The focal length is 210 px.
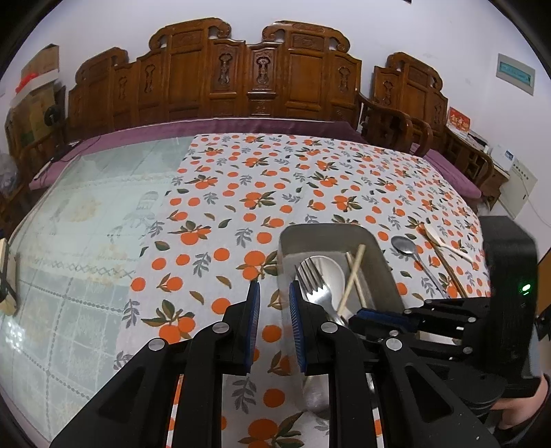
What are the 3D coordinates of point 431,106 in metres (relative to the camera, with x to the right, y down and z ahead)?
(1.162, -0.950, 1.026)

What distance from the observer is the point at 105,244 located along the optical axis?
0.890 feet

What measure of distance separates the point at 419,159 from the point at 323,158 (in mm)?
468

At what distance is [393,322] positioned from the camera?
0.149 meters

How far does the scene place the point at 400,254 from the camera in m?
0.303

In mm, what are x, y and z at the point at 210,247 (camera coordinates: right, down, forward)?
(-90, 18, 283)

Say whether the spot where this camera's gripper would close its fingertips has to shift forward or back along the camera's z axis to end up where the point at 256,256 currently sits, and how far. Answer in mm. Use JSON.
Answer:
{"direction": "forward", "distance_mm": 149}

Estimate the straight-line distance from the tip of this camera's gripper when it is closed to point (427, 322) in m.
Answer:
0.138

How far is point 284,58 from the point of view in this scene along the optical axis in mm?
910

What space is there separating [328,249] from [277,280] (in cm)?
8.5

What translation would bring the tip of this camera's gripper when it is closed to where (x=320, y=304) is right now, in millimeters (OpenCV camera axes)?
(49, 41, 87)

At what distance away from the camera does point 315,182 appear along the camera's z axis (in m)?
0.416

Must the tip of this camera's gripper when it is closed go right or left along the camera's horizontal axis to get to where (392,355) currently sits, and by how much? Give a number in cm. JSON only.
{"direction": "right", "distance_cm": 4.3}

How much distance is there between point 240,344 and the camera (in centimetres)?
7.5

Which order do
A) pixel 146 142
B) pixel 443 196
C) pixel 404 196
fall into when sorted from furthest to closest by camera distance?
pixel 146 142
pixel 443 196
pixel 404 196

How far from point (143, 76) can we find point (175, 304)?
4.693ft

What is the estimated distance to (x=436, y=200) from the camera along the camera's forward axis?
44.5cm

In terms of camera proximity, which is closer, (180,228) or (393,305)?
(393,305)

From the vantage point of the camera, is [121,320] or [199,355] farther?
[121,320]

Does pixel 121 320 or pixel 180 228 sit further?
pixel 180 228

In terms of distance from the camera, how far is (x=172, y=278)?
244 mm

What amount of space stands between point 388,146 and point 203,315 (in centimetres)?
96.2

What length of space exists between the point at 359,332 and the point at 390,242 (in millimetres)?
211

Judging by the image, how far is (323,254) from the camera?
0.286 m

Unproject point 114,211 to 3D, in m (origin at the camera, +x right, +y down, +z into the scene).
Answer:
(-0.316, -0.046, 0.327)

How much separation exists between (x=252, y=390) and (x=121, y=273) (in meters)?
0.232

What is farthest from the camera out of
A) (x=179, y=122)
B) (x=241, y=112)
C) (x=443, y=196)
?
(x=241, y=112)
